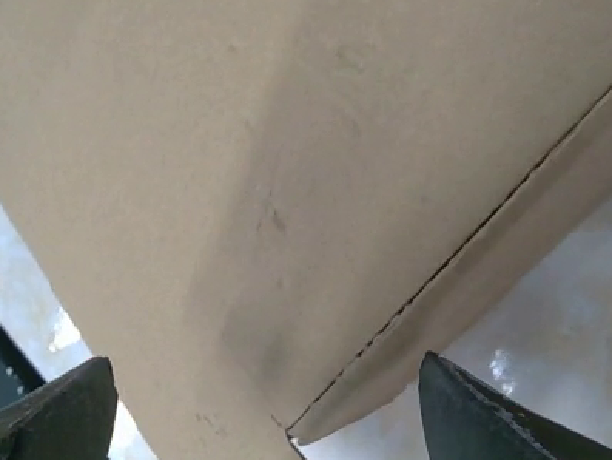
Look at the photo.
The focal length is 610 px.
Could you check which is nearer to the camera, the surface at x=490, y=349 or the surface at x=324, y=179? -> surface at x=324, y=179
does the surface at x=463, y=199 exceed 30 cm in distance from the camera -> no
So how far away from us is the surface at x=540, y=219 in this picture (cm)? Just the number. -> 13.0
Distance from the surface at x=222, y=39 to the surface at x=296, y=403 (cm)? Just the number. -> 9.5
